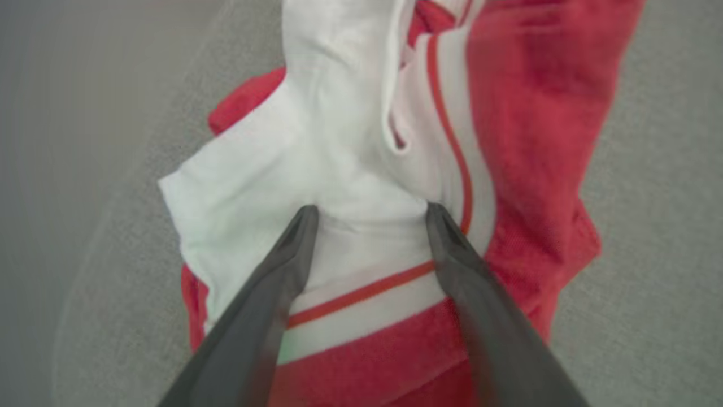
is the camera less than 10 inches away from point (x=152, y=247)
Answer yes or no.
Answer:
Yes.
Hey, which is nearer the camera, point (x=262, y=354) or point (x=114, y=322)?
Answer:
Point (x=262, y=354).
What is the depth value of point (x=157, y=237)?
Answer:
Approx. 5.2 inches.
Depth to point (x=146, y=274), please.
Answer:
Approx. 5.2 inches.
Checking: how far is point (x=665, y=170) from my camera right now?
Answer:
Approx. 4.8 inches.
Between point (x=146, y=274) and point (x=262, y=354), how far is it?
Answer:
Approx. 4.2 inches.
